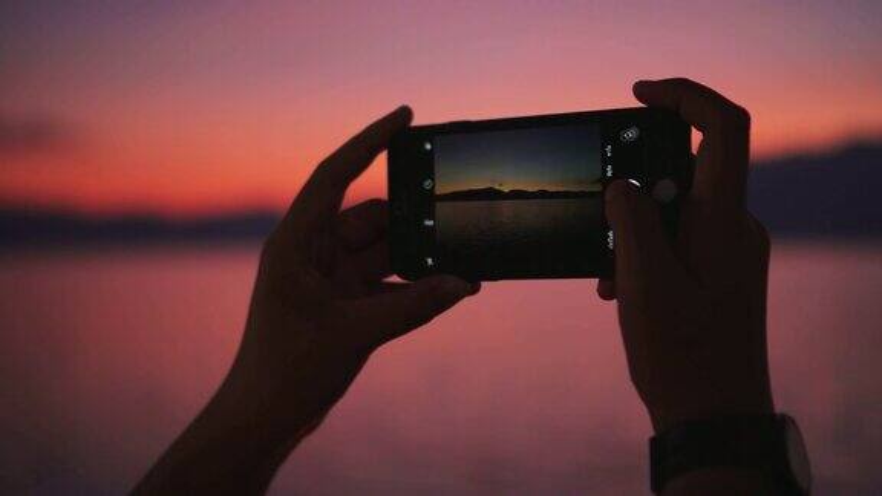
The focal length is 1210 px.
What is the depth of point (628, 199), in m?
0.440
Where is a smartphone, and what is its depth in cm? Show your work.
Position in the image: (525, 190)
Edge pixels: (391, 221), (691, 156)
Size in the image = √((691 - 391)² + (221 - 156)²) = 307 px
Actual size ≈ 14.0 cm
Depth = focal length · actual size / size in the image = 1210 · 14.0 / 307 = 55.2 cm
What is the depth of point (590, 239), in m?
0.536
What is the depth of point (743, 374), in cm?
40.3
